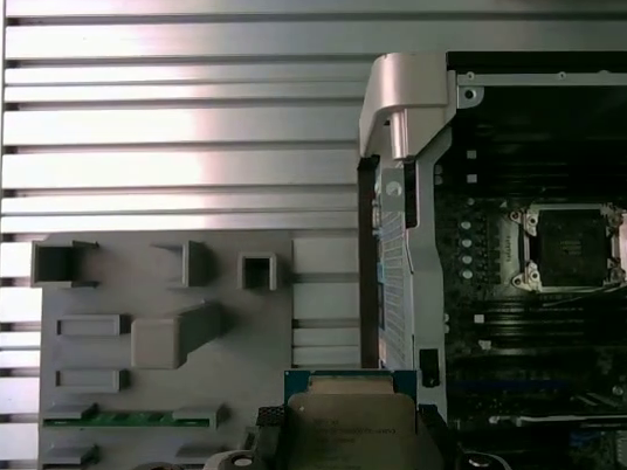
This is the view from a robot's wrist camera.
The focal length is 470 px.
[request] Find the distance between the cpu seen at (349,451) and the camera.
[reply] 15.0 centimetres
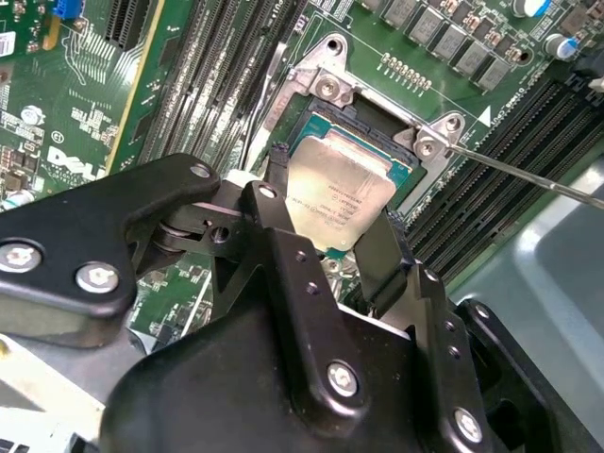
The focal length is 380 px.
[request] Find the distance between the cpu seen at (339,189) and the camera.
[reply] 14.4 centimetres
